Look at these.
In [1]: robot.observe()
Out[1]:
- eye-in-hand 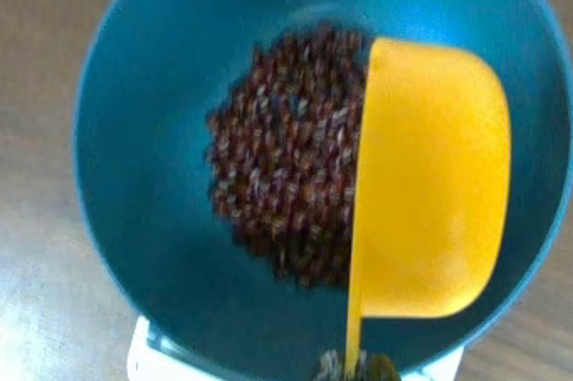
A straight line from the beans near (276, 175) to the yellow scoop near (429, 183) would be 147 millimetres long.
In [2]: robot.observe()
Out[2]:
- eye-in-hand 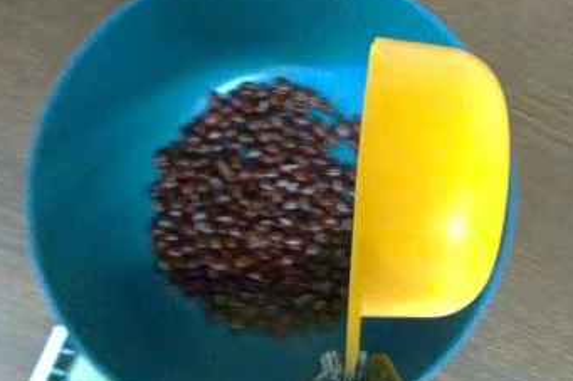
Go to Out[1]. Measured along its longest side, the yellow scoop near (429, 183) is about 53 millimetres.
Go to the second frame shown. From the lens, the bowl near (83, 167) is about 208 millimetres away.
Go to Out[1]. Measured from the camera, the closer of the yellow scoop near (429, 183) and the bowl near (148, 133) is the yellow scoop.
